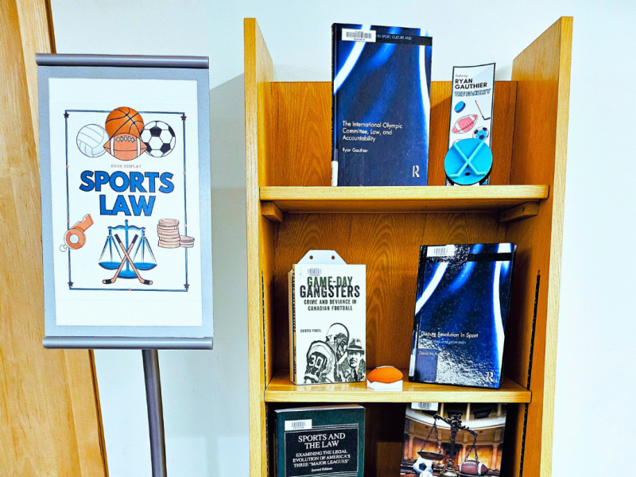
Weighing the standing book display card at x=125, y=200 against pixel x=27, y=296 for camera distance, the nearer is the standing book display card at x=125, y=200.
Of the wooden shelf at x=403, y=199 and pixel x=620, y=173, the more remote from the camera is pixel x=620, y=173.
From the lens, pixel x=26, y=330 is about 98.2 cm away.
Pixel x=78, y=381 lies at roughly 101.0 cm from the camera.
The 3D distance between pixel x=26, y=330 and the wooden shelf at x=403, y=199 comes to 74.9 cm.
